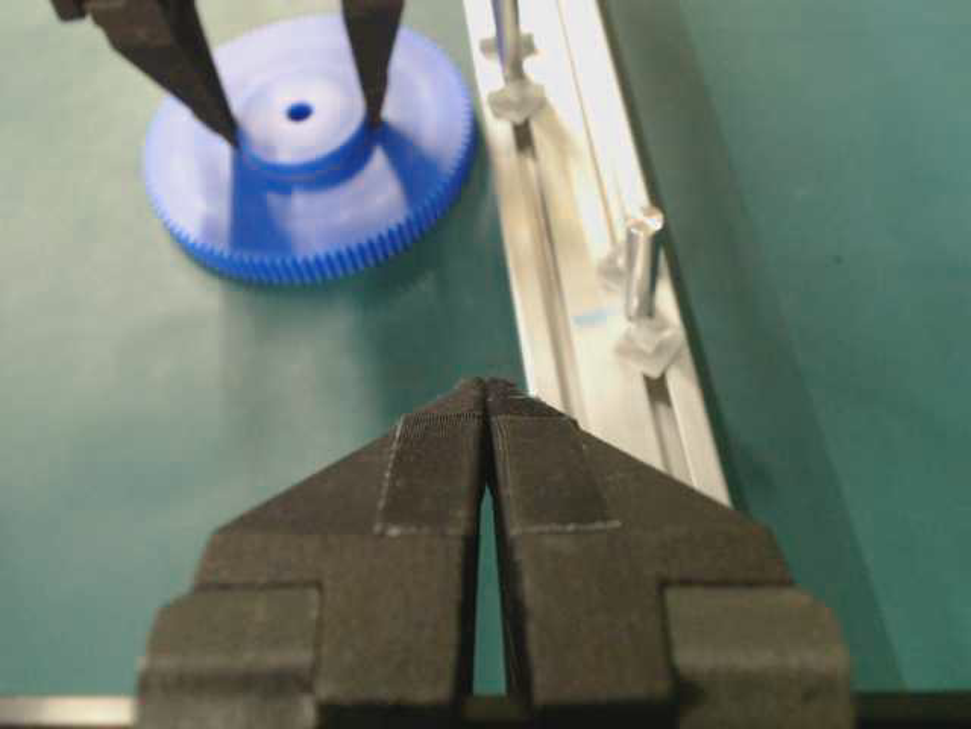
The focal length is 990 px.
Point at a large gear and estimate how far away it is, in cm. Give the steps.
Position in the image: (322, 196)
Edge pixels: (153, 201), (468, 96)
Span in the image = √((468 - 153)² + (201 - 96)²) = 332 px
Real span ≈ 14.6 cm
Depth = focal length · real span / span in the image = 990 · 14.6 / 332 = 43.5 cm
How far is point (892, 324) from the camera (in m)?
0.377
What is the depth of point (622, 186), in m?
0.398
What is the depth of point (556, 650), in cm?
8.5
